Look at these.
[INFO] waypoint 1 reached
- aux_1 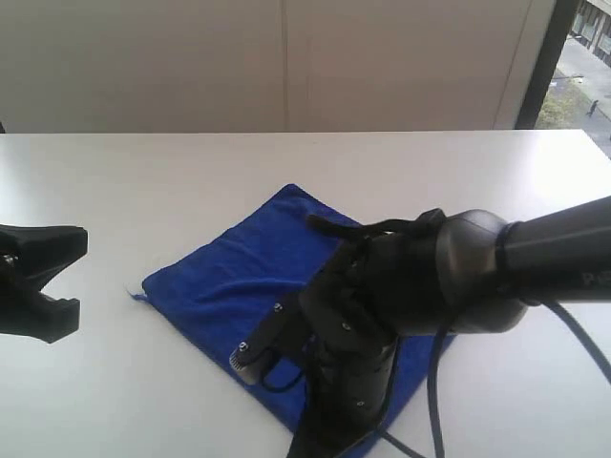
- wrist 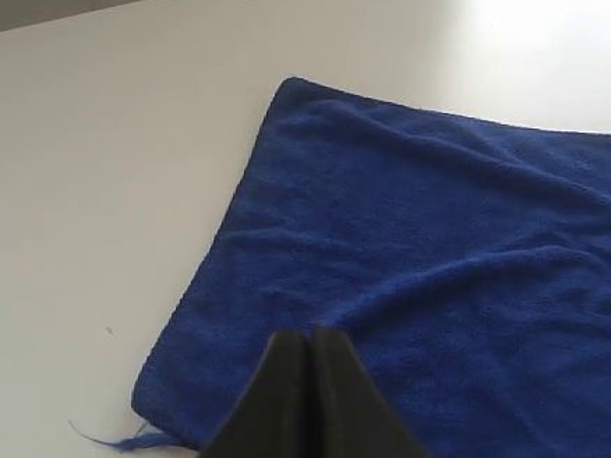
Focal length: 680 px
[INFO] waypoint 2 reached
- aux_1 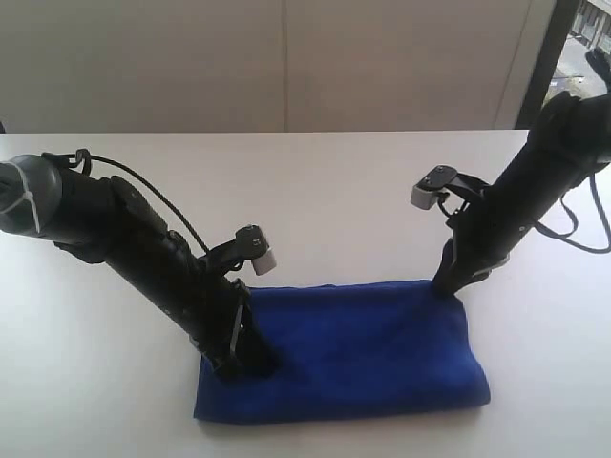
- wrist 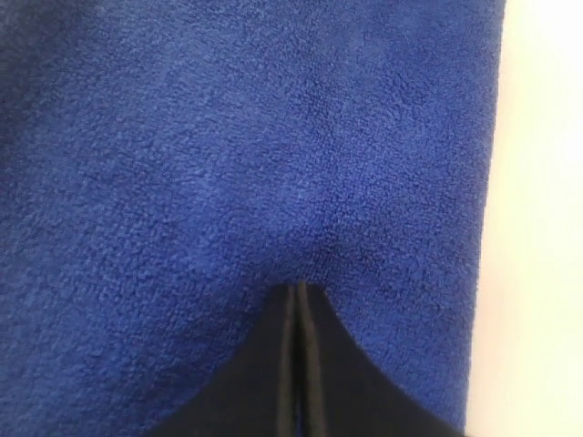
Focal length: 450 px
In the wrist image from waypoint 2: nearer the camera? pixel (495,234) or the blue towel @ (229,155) The blue towel @ (229,155)
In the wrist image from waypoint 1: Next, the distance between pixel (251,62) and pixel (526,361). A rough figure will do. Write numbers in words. Thirty-five centimetres
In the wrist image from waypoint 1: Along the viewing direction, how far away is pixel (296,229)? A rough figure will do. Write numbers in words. Forty-two centimetres
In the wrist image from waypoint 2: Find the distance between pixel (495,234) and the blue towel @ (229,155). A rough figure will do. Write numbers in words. Ten centimetres
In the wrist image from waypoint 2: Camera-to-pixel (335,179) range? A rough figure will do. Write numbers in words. Twelve centimetres
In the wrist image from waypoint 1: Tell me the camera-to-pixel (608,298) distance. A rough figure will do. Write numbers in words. Thirty-seven centimetres
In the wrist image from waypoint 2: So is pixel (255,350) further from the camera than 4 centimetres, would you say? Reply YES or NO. YES
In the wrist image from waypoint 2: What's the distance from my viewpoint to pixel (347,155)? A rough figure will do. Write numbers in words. Twelve centimetres
